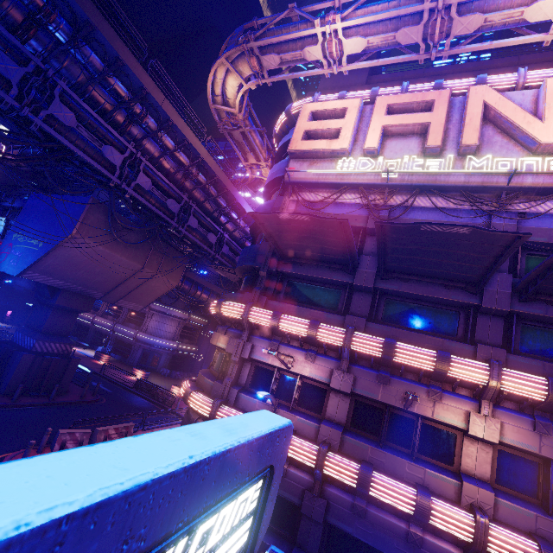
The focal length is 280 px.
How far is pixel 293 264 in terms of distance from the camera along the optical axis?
1459cm

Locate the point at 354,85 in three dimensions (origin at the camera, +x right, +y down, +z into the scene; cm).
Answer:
(559, -1362, 1977)

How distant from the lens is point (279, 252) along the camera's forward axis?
14047 millimetres

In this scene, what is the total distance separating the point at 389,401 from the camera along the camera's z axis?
11.0 meters

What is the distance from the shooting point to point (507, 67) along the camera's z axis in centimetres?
1565

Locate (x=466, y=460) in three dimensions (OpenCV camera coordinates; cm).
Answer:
(678, 660, 989)

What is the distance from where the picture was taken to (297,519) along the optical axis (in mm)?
11156

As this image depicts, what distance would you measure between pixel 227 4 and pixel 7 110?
211ft

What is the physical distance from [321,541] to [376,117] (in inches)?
735

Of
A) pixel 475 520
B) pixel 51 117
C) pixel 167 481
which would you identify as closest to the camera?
pixel 167 481

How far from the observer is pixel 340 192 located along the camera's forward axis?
14.8m

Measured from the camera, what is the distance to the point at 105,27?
40.3 feet

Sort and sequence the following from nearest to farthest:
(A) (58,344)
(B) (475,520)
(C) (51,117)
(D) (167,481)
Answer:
(D) (167,481)
(B) (475,520)
(C) (51,117)
(A) (58,344)

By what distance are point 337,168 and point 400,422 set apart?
12061mm

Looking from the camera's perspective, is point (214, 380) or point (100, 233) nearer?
point (214, 380)

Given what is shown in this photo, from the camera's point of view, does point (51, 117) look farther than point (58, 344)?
No

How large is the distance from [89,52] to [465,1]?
16998mm

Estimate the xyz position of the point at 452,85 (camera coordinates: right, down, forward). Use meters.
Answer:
(8.87, -9.61, 13.95)

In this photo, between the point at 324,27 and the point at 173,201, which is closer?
the point at 324,27

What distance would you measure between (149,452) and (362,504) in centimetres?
1245

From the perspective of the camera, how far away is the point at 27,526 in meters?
0.58

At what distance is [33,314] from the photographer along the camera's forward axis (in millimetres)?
20969

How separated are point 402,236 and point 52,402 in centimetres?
2420
